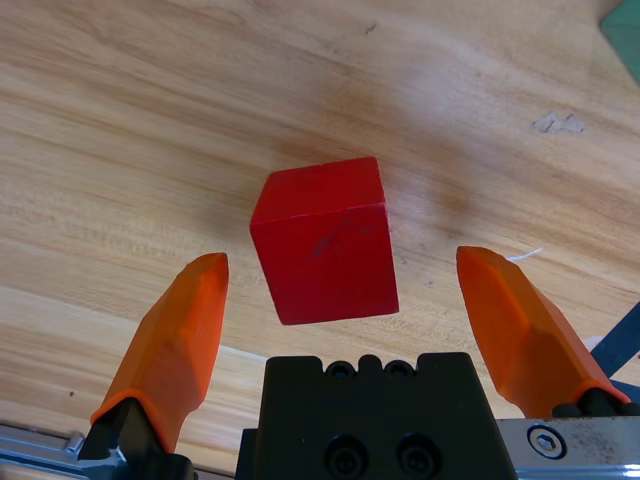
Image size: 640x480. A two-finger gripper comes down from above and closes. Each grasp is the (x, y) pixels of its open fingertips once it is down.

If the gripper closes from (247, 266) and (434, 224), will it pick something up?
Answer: Yes

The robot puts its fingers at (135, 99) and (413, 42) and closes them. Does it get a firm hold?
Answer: No

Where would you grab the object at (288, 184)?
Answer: [[249, 236], [417, 211]]

